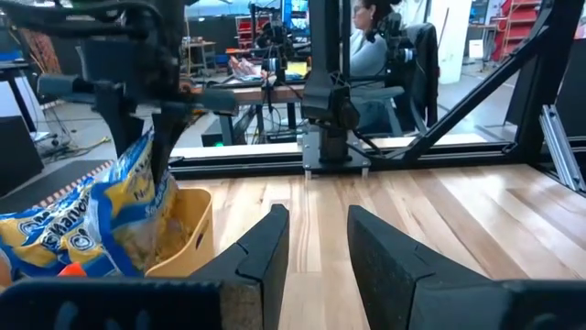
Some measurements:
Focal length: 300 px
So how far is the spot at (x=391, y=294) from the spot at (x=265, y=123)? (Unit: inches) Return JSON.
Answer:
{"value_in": 118.9}
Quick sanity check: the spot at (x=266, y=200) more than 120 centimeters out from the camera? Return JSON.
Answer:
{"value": false}
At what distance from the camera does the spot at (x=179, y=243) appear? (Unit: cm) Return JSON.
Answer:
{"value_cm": 35.3}
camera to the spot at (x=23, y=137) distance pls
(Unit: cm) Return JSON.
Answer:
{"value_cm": 279.8}
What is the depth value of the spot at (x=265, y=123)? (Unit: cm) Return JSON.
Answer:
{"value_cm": 303.3}
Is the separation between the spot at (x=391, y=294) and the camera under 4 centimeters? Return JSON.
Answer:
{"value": false}
